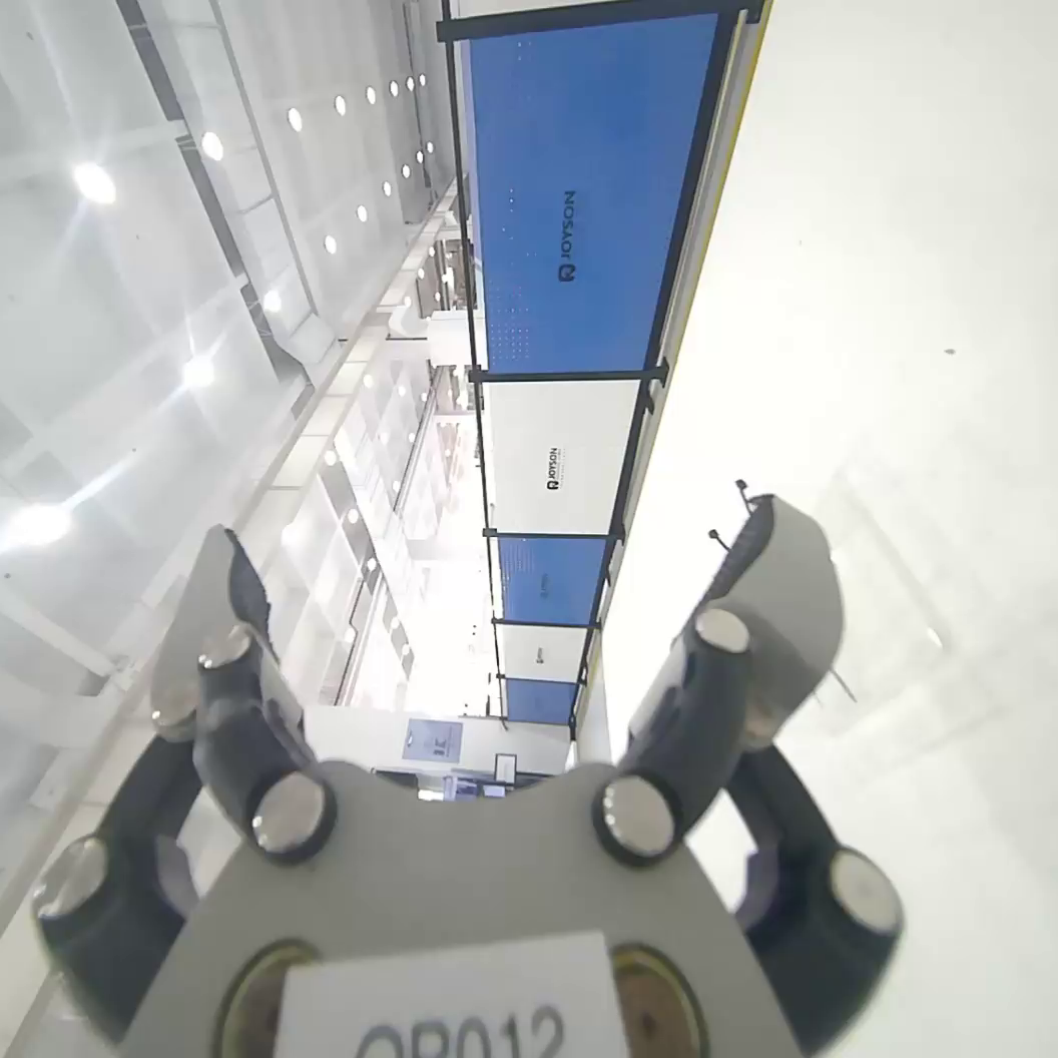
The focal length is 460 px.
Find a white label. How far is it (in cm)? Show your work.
Position in the image: (541, 997)
Edges: (284, 994), (615, 994)
Size in the image = 615 - 284 = 331 px
Physical size: about 3.3 cm
Depth = focal length * physical size / size in the image = 460 * 3.3 / 331 = 4.6 cm
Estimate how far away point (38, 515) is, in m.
2.883
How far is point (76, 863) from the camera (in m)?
0.061
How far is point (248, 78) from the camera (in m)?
3.630
